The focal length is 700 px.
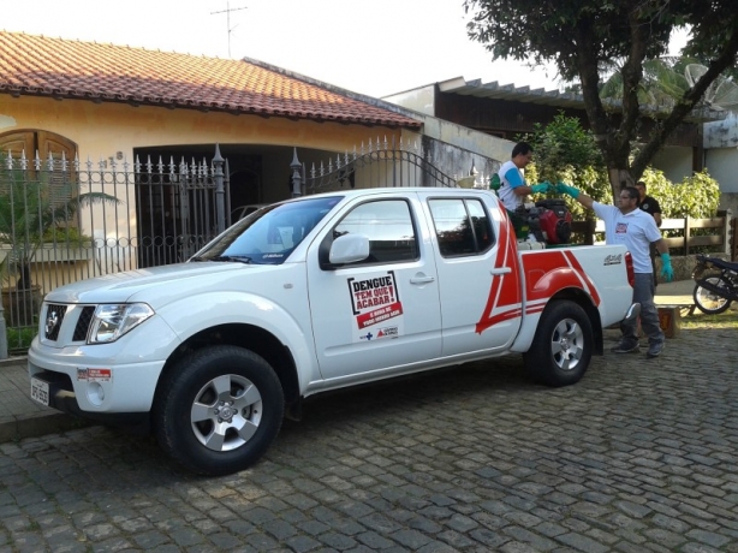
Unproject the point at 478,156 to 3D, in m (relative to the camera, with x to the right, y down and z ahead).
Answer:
(2.02, -2.20, 12.82)

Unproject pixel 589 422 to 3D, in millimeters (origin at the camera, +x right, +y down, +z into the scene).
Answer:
(1663, 1101, 5258)

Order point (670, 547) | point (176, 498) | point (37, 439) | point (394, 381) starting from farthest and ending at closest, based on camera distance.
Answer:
point (394, 381) → point (37, 439) → point (176, 498) → point (670, 547)

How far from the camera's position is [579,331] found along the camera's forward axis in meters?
6.41

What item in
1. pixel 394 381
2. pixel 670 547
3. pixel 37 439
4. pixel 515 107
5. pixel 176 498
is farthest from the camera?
pixel 515 107

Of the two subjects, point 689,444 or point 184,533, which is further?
point 689,444

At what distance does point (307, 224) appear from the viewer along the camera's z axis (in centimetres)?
505

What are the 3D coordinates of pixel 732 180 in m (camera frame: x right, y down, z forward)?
(12.11, -3.18, 23.23)

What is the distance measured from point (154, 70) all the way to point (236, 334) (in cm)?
1124

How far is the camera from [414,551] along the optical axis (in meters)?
3.33

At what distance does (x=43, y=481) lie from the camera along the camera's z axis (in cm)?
443

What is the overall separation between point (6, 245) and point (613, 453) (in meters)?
7.19

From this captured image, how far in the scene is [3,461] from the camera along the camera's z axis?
16.0 feet

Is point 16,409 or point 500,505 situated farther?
point 16,409

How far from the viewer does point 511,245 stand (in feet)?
19.5

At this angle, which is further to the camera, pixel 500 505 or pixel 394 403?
pixel 394 403

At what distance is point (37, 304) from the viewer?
874 centimetres

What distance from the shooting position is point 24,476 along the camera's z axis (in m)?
4.53

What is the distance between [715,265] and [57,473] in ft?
30.5

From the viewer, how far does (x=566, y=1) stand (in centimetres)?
919

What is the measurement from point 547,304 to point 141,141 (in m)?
8.71

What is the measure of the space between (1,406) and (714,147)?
77.6ft

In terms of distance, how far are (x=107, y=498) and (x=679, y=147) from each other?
22.5 meters
